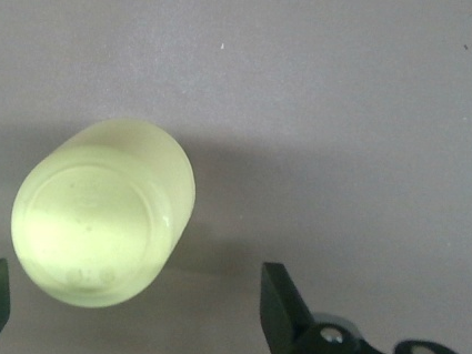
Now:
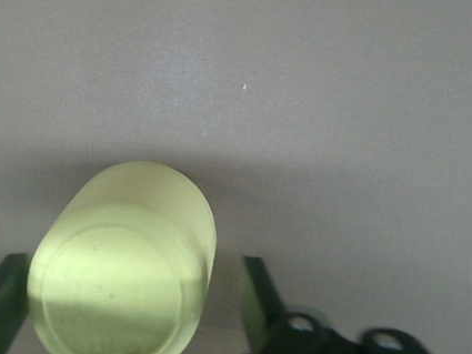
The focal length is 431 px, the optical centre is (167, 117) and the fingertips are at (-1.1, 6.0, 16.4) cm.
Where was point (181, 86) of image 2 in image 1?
[161, 45]
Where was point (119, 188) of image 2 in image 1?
[99, 137]
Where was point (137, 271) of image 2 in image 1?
[112, 206]
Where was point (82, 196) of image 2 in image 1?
[65, 145]
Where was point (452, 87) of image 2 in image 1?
[422, 45]
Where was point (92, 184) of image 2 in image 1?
[76, 138]
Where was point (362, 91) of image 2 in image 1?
[336, 50]
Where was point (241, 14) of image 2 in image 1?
out of view
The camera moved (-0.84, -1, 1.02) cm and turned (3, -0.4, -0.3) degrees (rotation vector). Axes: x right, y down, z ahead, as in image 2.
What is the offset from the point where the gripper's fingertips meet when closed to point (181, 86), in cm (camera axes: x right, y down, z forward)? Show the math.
Same point in image 1: (161, 45)
Lens distortion: small
Without the rotation = (161, 45) rotated by (-3, 0.4, 0.3) degrees = (164, 68)
Disparity in y = 68 - 86 = -18 px
Pixels from centre = 68 - 117 = -49 px
Depth = (focal length * move down - pixels from centre * move ahead) / disparity = (431 * (-1) - (-49) * 1.02) / (-18) = (-431 - (-49.98)) / (-18) = -381.02 / (-18) = 21.2 cm
Right of the camera = (x - centre x) * depth / focal length = (181 - 167) * 21.2 / 431 = 0.7 cm
Down from the camera = (y - centre y) * depth / focal length = (86 - 117) * 21.2 / 431 = -1.5 cm
From the fingertips = (right, down, depth) - fingertips = (0.7, -1.5, 21.2) - (-1.1, 6.0, 16.4) = (1.8, -7.5, 4.8) cm
Between the fingers? no
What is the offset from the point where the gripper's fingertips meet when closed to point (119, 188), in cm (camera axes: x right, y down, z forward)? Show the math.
Same point in image 1: (99, 137)
Lens distortion: small
Without the rotation = (99, 137) rotated by (-3, 0.4, 0.3) degrees = (102, 159)
Disparity in y = 159 - 188 = -29 px
Pixels from centre = 159 - 117 = 42 px
Depth = (focal length * move down - pixels from centre * move ahead) / disparity = (431 * (-1) - 42 * 1.02) / (-29) = (-431 - 42.84) / (-29) = -473.84 / (-29) = 16.3 cm
Right of the camera = (x - centre x) * depth / focal length = (119 - 167) * 16.3 / 431 = -1.8 cm
Down from the camera = (y - centre y) * depth / focal length = (188 - 117) * 16.3 / 431 = 2.7 cm
From the fingertips = (right, down, depth) - fingertips = (-1.8, 2.7, 16.3) - (-1.1, 6.0, 16.4) = (-0.7, -3.3, -0.1) cm
Between the fingers? no
